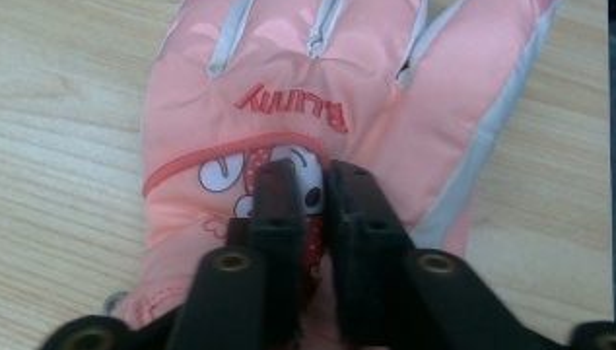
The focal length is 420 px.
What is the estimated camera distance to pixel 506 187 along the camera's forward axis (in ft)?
0.503

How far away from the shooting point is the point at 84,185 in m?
0.127

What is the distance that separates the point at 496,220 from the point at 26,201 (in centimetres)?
15.2

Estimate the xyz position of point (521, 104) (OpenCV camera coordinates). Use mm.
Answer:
(81, -27, 169)

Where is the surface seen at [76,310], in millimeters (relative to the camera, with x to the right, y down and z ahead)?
(-65, 38, 113)

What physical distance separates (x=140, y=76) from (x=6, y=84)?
0.045m

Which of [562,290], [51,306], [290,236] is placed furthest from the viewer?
[562,290]

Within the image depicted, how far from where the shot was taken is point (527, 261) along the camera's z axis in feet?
0.472

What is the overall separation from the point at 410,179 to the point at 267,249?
0.053m

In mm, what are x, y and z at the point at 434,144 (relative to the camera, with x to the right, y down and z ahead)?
(34, -8, 117)

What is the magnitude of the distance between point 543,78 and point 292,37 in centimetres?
11.0

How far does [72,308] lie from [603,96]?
20.6 centimetres

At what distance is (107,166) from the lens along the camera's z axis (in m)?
0.131

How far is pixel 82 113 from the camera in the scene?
0.136m

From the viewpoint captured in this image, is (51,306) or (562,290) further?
(562,290)

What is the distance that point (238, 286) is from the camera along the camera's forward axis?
2.55 inches

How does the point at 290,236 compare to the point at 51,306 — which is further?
the point at 51,306

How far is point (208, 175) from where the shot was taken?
10.3cm

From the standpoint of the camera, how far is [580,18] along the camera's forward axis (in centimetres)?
19.4

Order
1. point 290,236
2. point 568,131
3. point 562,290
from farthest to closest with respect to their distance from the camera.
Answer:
point 568,131 > point 562,290 > point 290,236

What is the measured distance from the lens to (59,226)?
0.121 m

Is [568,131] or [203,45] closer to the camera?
[203,45]

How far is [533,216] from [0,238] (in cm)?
17.1
